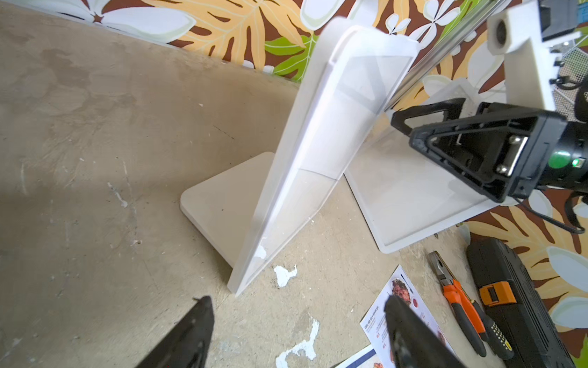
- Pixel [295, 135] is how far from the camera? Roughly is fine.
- It's about 11 cm away.
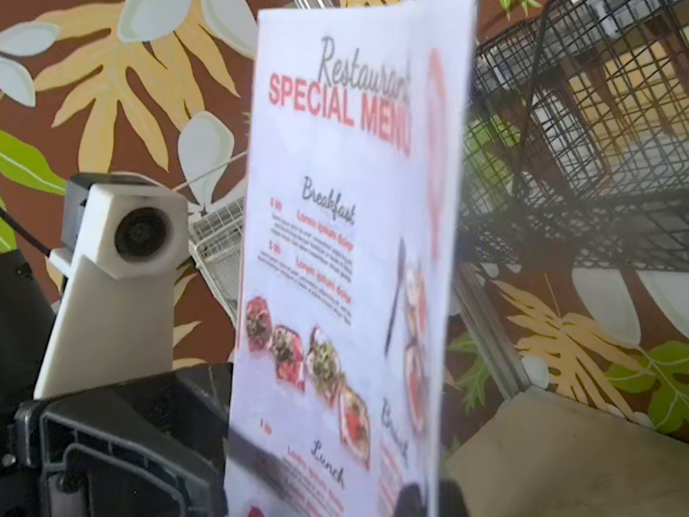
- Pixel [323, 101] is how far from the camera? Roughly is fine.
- It's about 14 cm away.
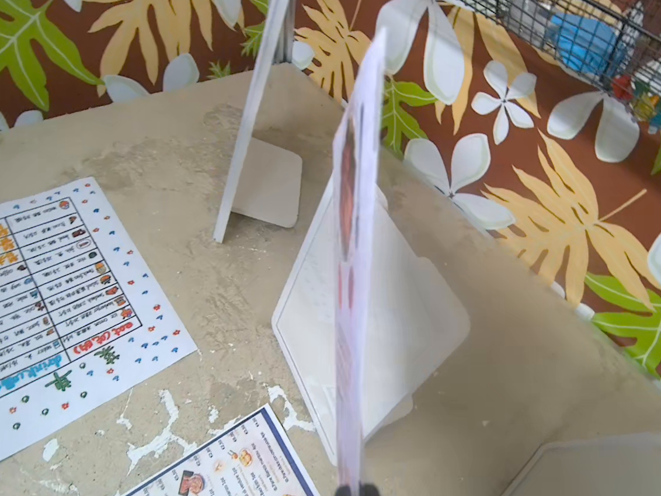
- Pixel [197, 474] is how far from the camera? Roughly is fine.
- It's about 35 cm away.
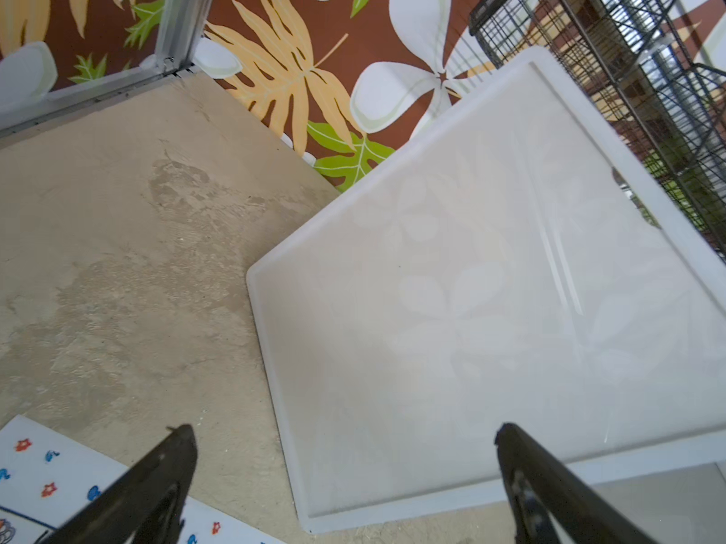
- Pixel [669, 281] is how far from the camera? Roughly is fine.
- It's about 16 cm away.
